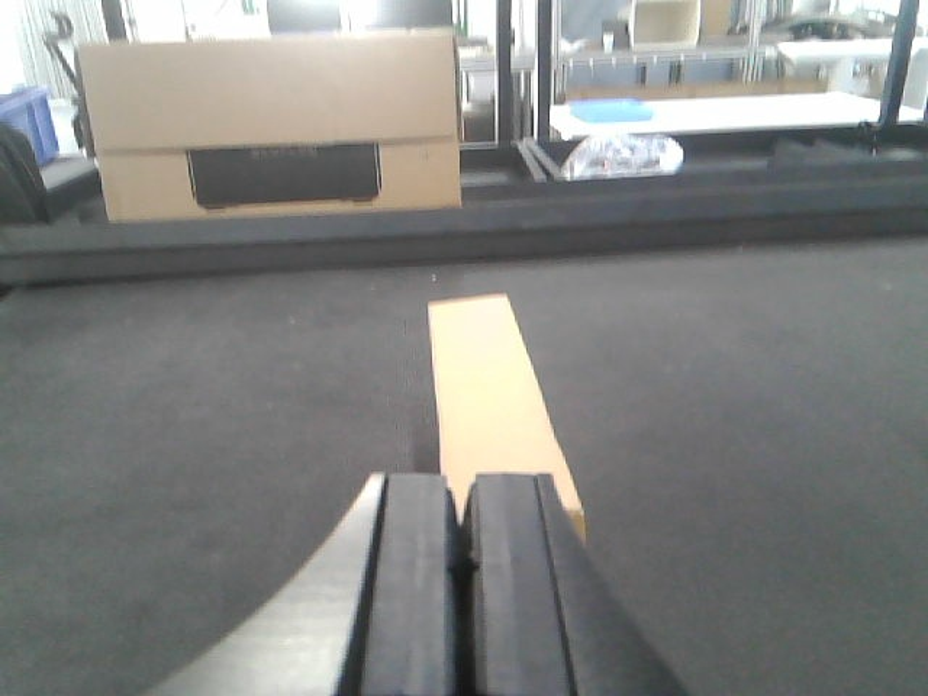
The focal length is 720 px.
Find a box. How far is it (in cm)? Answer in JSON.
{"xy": [334, 122], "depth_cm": 89.9}
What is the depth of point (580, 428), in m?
0.590
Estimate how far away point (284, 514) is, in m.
0.499
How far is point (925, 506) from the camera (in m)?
0.489
